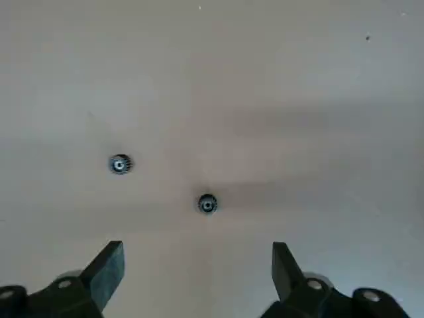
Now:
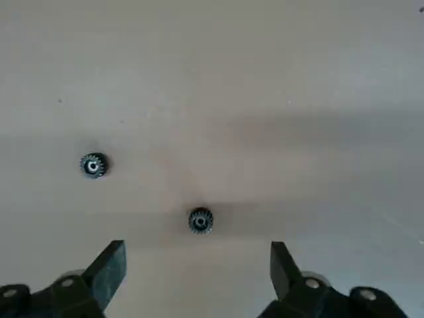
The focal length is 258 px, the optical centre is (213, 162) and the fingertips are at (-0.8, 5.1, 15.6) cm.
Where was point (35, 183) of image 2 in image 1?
[70, 181]
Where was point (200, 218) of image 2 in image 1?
[207, 202]
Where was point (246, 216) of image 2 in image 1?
[244, 198]
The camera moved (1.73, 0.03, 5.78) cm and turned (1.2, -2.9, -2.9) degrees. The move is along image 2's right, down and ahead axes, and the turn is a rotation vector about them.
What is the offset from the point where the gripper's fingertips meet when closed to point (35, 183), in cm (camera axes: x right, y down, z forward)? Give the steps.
In image 1: (70, 181)
Lens distortion: small
Corrected for the turn = (70, 181) rotated by (-1.2, 2.9, 2.9) degrees = (86, 179)
Shift in x = 86 - 35 = 51 px
Pixels from centre = 86 - 213 = -127 px
Depth = (focal length · move right - pixels from centre · move ahead) / shift = (258 · 1.73 - (-127) · 5.78) / 51 = (446.34 - (-734.06)) / 51 = 1180.4 / 51 = 23.1 cm
Right of the camera ≈ -16.1 cm
Down from the camera ≈ 1.9 cm
From the fingertips = (right, down, depth) - fingertips = (-16.1, 1.9, 23.1) - (-0.8, 5.1, 15.6) = (-15.3, -3.2, 7.5) cm
Between the fingers? no
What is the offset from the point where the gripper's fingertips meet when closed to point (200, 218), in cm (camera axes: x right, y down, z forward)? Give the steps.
In image 1: (207, 202)
Lens distortion: small
Corrected for the turn = (207, 202) rotated by (-1.2, 2.9, 2.9) degrees = (218, 208)
Shift in x = 218 - 200 = 18 px
Pixels from centre = 218 - 213 = 5 px
Depth = (focal length · move right - pixels from centre · move ahead) / shift = (258 · 1.73 - 5 · 5.78) / 18 = (446.34 - 28.9) / 18 = 417.44 / 18 = 23.2 cm
Right of the camera = (x - centre x) · depth / focal length = (200 - 213) · 23.2 / 258 = -1.2 cm
Down from the camera = (y - centre y) · depth / focal length = (218 - 162) · 23.2 / 258 = 5.0 cm
From the fingertips = (right, down, depth) - fingertips = (-1.2, 5.0, 23.2) - (-0.8, 5.1, 15.6) = (-0.4, -0.1, 7.6) cm
Between the fingers? no
